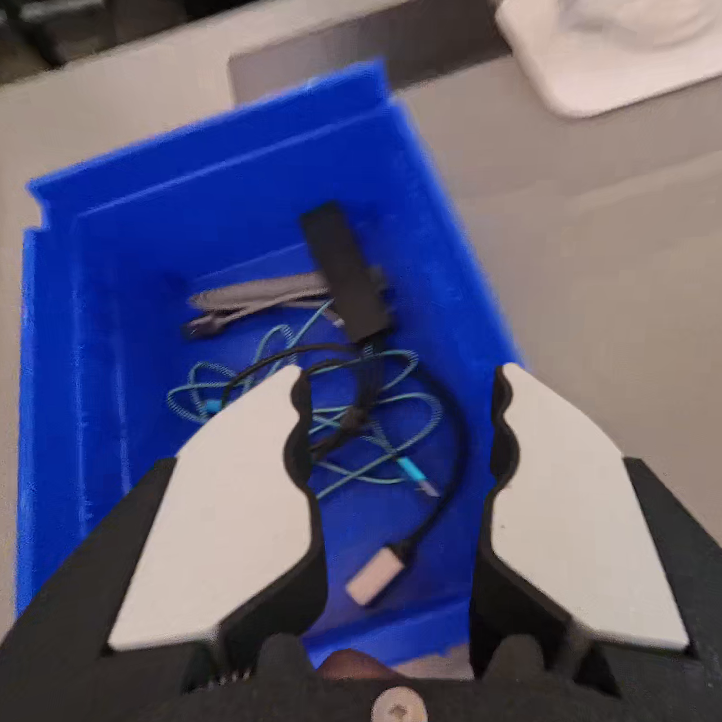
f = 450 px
(1) So is the blue bin @ x=58, y=388 further from the camera than 100 millimeters, would you say? Answer yes or no.
Solution: Yes
(2) Any idea how far the grey hub @ x=252, y=299 is from the surface at x=218, y=291 in millimeters?
Solution: 25
(3) What depth does the camera see the silver USB plug @ x=373, y=576 at in millimeters?
Solution: 238
(4) Give me the depth of the black hub @ x=342, y=265. Use millimeters.
Solution: 306
(5) Depth reading at the grey hub @ x=252, y=299 in millimeters?
Solution: 327
(6) Give me the depth of the surface at x=218, y=291. Use millimeters.
Solution: 333
